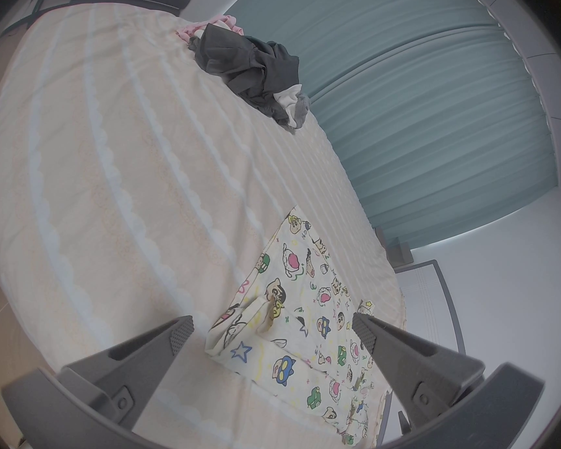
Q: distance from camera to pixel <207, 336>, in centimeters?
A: About 14.1 centimeters.
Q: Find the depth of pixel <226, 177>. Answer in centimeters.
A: About 24.7 centimeters.
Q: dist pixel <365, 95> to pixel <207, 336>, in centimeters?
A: About 171.8 centimeters.
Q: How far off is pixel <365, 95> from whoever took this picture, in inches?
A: About 43.9 inches.
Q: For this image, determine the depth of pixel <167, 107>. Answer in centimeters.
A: About 19.5 centimeters.
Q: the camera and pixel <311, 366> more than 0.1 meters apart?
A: Yes.
